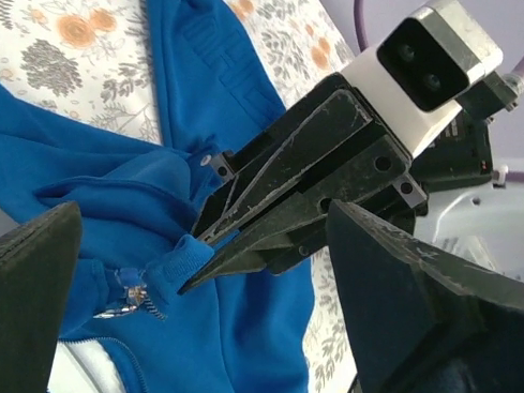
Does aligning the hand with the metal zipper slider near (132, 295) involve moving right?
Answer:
no
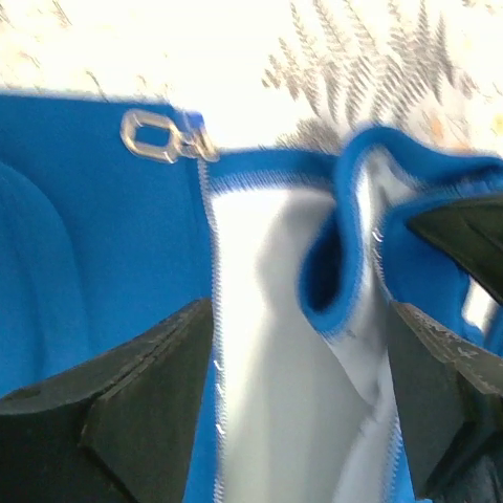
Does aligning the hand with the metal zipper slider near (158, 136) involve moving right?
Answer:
no
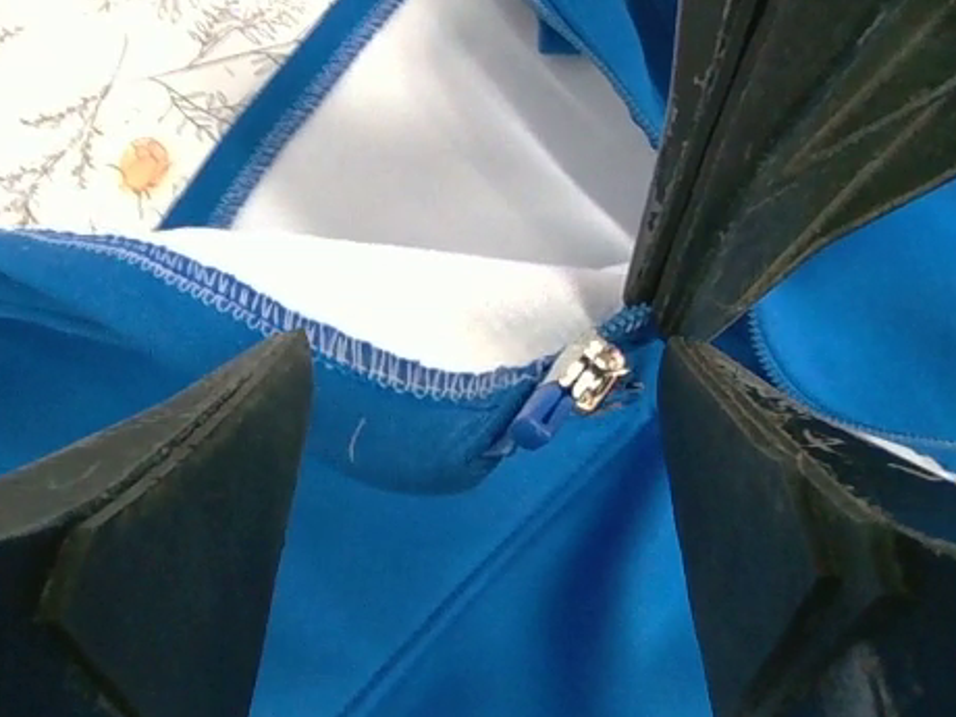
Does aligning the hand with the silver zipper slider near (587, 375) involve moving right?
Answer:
yes
